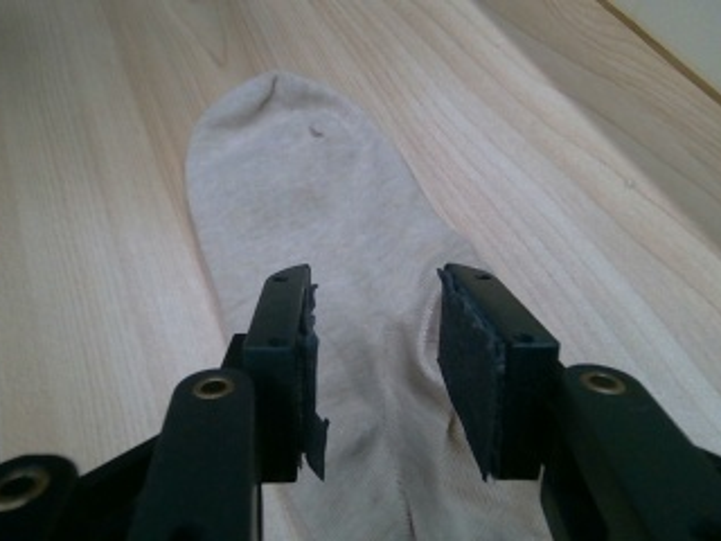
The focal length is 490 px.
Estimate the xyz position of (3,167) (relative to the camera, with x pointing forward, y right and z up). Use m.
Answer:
(0.204, -0.156, 0.045)

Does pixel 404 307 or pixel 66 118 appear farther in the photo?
pixel 66 118

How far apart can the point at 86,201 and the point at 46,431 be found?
0.294ft

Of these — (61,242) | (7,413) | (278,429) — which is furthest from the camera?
(61,242)

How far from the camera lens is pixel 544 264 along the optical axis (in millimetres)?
166

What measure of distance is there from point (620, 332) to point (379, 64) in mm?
139

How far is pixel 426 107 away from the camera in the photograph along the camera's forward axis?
0.644ft

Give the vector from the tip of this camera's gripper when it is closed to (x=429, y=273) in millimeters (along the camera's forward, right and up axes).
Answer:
(55, 20, 5)

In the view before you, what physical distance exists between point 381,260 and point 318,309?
0.091 ft

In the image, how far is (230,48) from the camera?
0.720 feet

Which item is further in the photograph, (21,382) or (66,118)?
(66,118)

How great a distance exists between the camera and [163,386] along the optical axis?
16.0 cm

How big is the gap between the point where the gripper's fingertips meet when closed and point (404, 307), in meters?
0.053

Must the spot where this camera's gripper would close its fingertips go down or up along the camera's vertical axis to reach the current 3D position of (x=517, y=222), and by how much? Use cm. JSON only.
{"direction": "up", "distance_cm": 2.3}

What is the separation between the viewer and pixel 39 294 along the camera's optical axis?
0.178 metres

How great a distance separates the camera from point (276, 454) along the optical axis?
2.88 inches

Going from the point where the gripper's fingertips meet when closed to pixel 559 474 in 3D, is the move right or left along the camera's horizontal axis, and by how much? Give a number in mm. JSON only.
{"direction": "right", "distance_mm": 25}

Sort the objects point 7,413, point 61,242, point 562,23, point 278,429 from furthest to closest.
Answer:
1. point 562,23
2. point 61,242
3. point 7,413
4. point 278,429

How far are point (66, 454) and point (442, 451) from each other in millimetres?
120

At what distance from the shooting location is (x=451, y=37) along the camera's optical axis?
210 mm

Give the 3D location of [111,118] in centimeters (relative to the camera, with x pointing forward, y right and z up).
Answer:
(20.9, -11.0, 6.7)

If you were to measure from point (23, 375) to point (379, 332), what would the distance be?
0.413ft

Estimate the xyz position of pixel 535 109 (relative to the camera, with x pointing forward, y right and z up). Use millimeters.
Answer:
(191, 67, 62)

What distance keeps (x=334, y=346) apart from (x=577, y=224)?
0.304ft

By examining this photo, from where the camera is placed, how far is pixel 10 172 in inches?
7.97

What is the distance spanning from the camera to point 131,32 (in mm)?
230

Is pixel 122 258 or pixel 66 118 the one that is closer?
pixel 122 258
